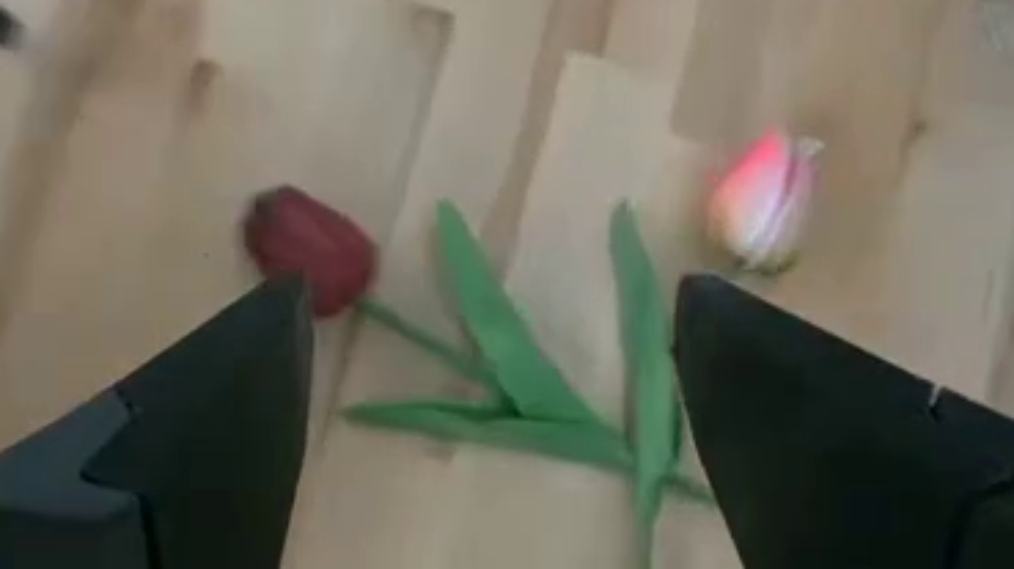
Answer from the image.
the pink tulip at (759, 193) depth value: 0.297 metres
the pink tulip at (759, 193) len: 0.049 metres
the pink tulip at (759, 193) grasp width: 0.030 metres
distance camera to the dark maroon tulip at (309, 243): 0.292 metres
